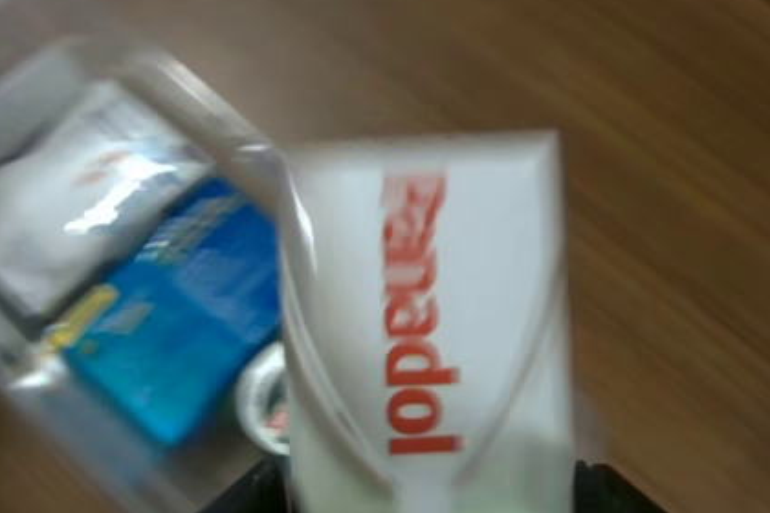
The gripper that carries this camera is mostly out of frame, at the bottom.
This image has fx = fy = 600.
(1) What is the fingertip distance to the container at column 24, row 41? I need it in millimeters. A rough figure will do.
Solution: 308
